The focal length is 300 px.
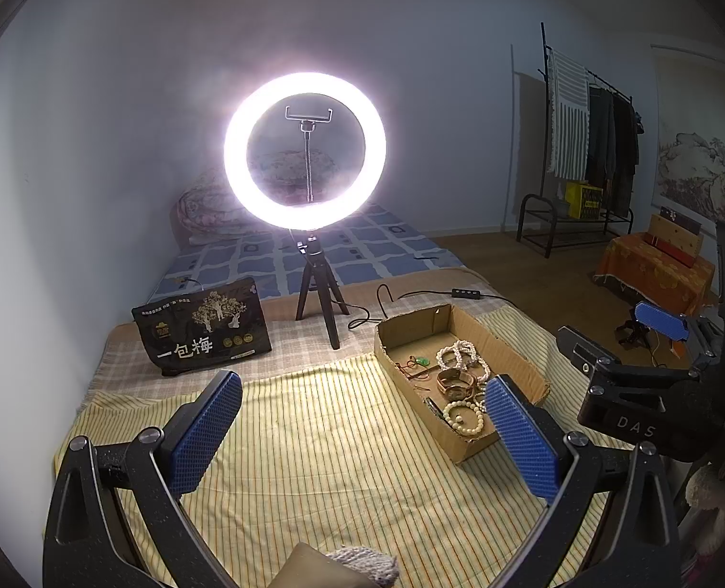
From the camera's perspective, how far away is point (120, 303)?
1.963 feet

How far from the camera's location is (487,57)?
1459 mm

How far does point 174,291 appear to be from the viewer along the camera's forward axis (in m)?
0.796

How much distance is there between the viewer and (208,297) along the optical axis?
1.458 feet

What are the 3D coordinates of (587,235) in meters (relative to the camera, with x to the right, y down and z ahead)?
(2.146, -0.553, 2.165)

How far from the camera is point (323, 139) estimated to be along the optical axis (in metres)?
1.537

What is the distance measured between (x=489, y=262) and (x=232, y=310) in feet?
5.226

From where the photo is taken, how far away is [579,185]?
1668mm

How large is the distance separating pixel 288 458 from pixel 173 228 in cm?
109.8

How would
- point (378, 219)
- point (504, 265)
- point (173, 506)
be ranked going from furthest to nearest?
point (504, 265) > point (378, 219) > point (173, 506)

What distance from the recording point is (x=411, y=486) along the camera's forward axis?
0.980 ft

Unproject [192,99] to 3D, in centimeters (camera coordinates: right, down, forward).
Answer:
(-89.9, -103.5, 111.9)

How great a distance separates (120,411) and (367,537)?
44.6cm

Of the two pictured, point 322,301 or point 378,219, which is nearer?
point 322,301

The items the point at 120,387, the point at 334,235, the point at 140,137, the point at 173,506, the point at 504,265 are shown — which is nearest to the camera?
the point at 173,506

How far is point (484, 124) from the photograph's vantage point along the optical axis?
172.4 centimetres

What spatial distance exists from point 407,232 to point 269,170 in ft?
2.028

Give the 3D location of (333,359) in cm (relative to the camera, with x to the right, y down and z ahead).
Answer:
(-5.2, 11.6, 51.0)

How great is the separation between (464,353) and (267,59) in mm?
1744

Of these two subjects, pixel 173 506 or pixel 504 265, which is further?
pixel 504 265

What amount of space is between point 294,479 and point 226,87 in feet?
5.642

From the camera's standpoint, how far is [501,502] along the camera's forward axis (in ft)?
0.855

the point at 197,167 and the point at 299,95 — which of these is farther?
the point at 197,167
